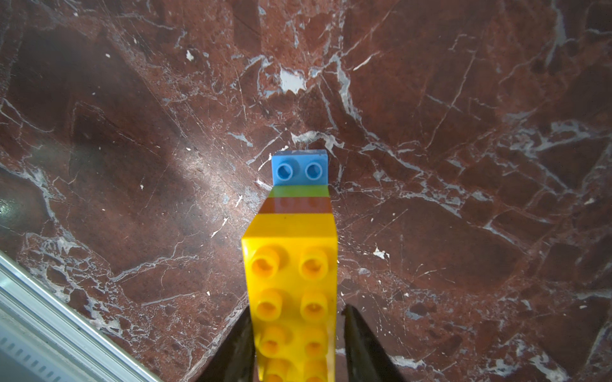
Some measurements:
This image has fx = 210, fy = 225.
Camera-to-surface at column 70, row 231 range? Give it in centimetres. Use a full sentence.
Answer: From the viewpoint of this photo, the surface at column 70, row 231 is 21.5 centimeters away.
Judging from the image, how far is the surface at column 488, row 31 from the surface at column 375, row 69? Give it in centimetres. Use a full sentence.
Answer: The direct distance between the surface at column 488, row 31 and the surface at column 375, row 69 works out to 7.6 centimeters.
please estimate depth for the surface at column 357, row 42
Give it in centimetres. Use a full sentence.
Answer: The surface at column 357, row 42 appears at a camera distance of 15.1 centimeters.
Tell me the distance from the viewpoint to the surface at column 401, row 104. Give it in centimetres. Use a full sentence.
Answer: The surface at column 401, row 104 is at a depth of 16.1 centimeters.
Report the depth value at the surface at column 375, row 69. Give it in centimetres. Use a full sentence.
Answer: From where the picture was taken, the surface at column 375, row 69 is about 15.5 centimeters away.
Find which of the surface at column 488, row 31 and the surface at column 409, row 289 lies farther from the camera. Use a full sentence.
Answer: Of the surface at column 488, row 31 and the surface at column 409, row 289, the more remote from the camera is the surface at column 409, row 289.
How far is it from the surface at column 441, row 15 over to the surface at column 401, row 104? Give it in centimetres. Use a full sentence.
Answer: Taking depth into account, the surface at column 441, row 15 and the surface at column 401, row 104 are 5.5 centimeters apart.
